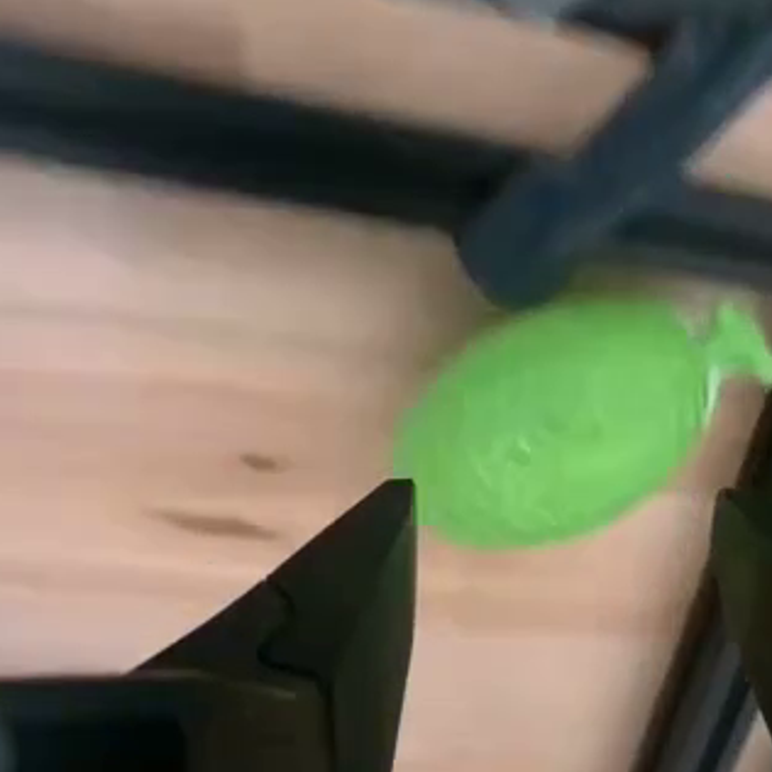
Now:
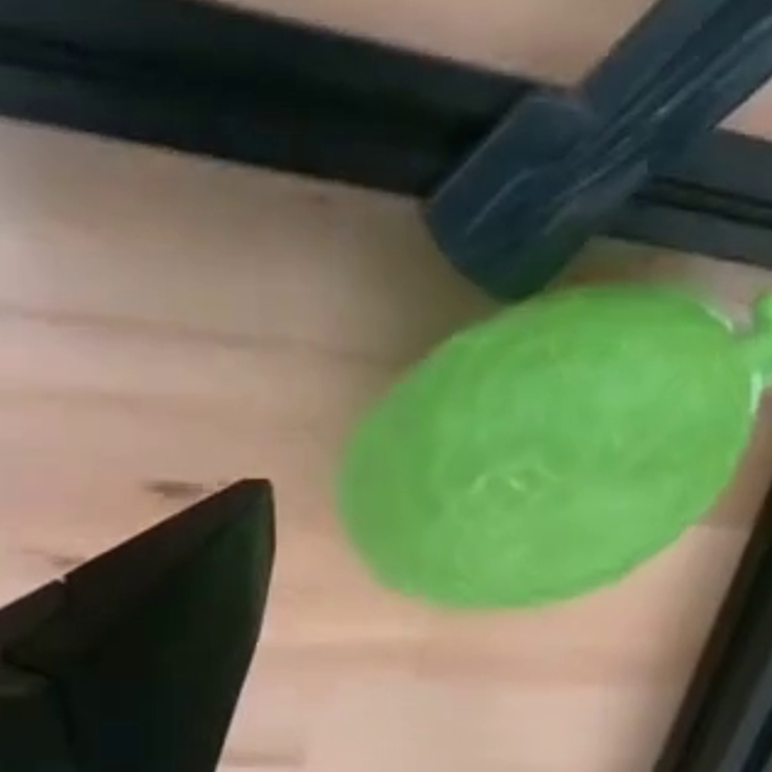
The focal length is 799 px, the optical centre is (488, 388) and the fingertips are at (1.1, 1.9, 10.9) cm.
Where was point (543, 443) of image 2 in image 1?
[546, 420]
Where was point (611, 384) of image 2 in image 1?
[598, 378]
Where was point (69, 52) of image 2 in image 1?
[186, 131]
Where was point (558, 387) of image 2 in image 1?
[557, 380]
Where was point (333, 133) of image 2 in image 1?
[385, 187]
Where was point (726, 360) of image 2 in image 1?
[688, 358]
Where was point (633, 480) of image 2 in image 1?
[614, 447]
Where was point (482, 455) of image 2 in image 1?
[500, 429]
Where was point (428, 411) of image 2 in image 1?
[459, 398]
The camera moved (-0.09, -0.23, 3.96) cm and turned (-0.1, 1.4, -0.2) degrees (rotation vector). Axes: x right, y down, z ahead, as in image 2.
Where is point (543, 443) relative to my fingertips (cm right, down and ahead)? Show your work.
In image 1: (546, 420)
Lens distortion: small
With the camera's turn undone = (546, 420) rotated by (0.1, -1.4, 0.2) degrees = (526, 419)
Disparity in y = 419 - 443 = -24 px
Pixels from centre = 419 - 388 = 31 px
Depth = (focal length * move down - pixels from centre * move ahead) / disparity = (799 * (-0.23) - 31 * 3.96) / (-24) = (-183.77 - 122.76) / (-24) = -306.53 / (-24) = 12.8 cm
Right of the camera = (x - centre x) * depth / focal length = (543 - 488) * 12.8 / 799 = 0.9 cm
Down from the camera = (y - centre y) * depth / focal length = (443 - 388) * 12.8 / 799 = 0.9 cm
Offset = (right, down, depth) - fingertips = (0.9, 0.9, 12.8) - (1.1, 1.9, 10.9) = (-0.2, -1.0, 1.9) cm
Would the fingertips close on that exact spot? no
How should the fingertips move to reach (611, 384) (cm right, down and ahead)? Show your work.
In image 1: (598, 378)
Lens distortion: small
With the camera's turn undone = (598, 378) rotated by (0.1, -1.4, 0.2) degrees = (578, 377)
Disparity in x = 578 - 611 = -33 px
Pixels from centre = 578 - 488 = 90 px
Depth = (focal length * move right - pixels from centre * move ahead) / disparity = (799 * (-0.09) - 90 * 3.96) / (-33) = (-71.91 - 356.4) / (-33) = -428.31 / (-33) = 13.0 cm
Right of the camera = (x - centre x) * depth / focal length = (611 - 488) * 13.0 / 799 = 2.0 cm
Down from the camera = (y - centre y) * depth / focal length = (384 - 388) * 13.0 / 799 = -0.1 cm
Offset = (right, down, depth) - fingertips = (2.0, -0.1, 13.0) - (1.1, 1.9, 10.9) = (0.9, -2.0, 2.1) cm
Would the fingertips close on that exact spot? no
